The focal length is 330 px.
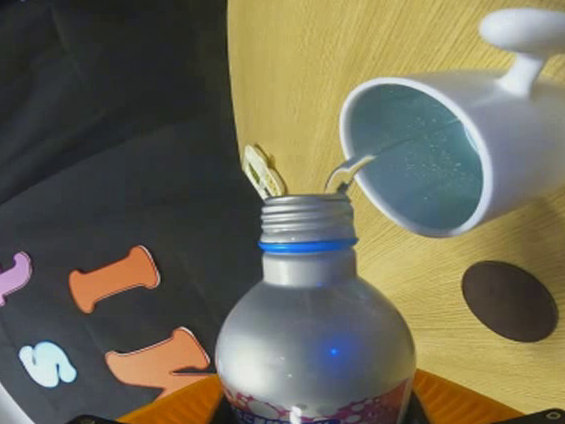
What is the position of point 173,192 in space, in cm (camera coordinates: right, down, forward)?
(-23.6, -5.3, 68.5)

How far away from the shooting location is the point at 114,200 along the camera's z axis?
66.1cm

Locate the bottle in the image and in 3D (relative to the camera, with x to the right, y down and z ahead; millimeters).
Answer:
(313, 363), at (8, 45, 77)

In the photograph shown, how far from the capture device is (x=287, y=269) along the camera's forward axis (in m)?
0.09

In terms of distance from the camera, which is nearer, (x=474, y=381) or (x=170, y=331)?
(x=474, y=381)

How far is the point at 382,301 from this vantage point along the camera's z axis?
95 mm

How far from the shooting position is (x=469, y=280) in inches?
8.26

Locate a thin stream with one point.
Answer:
[351, 170]

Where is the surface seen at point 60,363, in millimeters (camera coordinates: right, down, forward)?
(-554, 388, 576)

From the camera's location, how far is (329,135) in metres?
0.30

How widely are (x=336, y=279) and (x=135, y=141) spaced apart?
724 millimetres

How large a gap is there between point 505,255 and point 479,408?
0.417 feet

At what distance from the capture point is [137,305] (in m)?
0.63

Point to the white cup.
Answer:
[481, 148]

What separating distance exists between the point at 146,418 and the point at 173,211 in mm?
634

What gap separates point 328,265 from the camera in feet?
0.30

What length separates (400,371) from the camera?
0.270 ft

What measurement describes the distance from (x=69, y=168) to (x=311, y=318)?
2.550 feet

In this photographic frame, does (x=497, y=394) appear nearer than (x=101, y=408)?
Yes

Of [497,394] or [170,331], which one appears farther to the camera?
[170,331]

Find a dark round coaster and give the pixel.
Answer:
(509, 301)
